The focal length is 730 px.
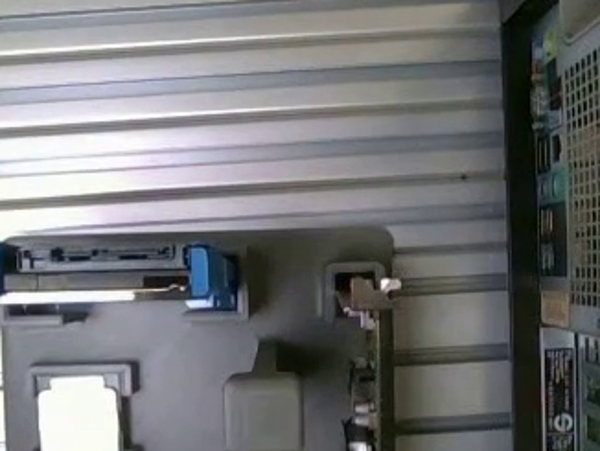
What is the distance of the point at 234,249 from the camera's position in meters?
0.36

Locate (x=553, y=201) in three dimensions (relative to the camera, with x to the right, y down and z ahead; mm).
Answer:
(127, -11, 371)

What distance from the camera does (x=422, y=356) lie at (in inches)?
15.98

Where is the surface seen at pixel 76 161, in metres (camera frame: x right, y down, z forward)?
(-0.125, -0.036, 0.408)

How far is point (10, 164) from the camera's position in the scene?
408 millimetres

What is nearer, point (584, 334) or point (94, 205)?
point (584, 334)

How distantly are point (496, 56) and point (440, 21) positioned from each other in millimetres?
36

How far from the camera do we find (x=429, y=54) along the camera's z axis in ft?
1.36

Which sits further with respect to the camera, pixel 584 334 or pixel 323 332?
pixel 323 332

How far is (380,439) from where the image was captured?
12.64 inches

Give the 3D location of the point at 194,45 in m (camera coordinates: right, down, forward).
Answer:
(-0.059, -0.099, 0.414)

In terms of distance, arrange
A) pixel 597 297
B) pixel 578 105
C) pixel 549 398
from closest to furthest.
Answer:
pixel 597 297 → pixel 578 105 → pixel 549 398

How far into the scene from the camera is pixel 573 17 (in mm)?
345

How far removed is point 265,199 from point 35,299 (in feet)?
0.59

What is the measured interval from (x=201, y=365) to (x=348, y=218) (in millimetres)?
116

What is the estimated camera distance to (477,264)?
40.9cm

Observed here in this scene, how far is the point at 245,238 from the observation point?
1.319ft

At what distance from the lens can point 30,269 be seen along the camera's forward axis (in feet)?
0.82

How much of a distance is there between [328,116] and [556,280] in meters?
0.15

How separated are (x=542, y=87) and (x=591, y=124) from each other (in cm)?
6.0

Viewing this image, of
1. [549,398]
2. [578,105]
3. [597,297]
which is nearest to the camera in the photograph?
[597,297]

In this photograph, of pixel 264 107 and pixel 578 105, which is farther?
pixel 264 107

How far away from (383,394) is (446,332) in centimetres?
7.9
